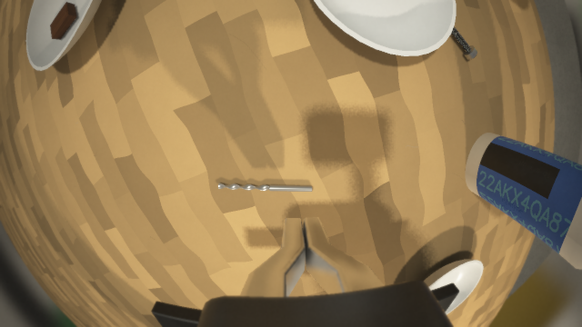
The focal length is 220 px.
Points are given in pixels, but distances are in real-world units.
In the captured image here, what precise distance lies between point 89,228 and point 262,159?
206 mm

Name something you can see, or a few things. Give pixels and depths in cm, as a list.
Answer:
- bolt (467, 50): 10.5 cm
- bowl (459, 277): 17.8 cm

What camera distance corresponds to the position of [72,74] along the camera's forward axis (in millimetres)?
104

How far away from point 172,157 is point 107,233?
0.12 m

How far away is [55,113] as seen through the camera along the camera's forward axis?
112mm

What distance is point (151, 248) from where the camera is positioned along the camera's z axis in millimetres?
154

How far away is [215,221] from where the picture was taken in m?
0.14

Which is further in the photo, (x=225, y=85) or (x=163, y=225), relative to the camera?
(x=163, y=225)

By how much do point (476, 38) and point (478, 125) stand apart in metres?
0.07

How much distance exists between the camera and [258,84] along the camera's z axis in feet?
0.39

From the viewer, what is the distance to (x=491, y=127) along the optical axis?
0.13 m

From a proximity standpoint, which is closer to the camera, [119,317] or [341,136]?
[341,136]

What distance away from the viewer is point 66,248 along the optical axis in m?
0.16

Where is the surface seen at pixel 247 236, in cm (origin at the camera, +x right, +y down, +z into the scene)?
(-3.2, 5.4, 15.0)

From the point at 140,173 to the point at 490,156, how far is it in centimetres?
26.3

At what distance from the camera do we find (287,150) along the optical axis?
0.13 metres

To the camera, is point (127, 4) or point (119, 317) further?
point (119, 317)

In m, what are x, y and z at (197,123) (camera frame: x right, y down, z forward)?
(-0.058, -0.025, 0.124)
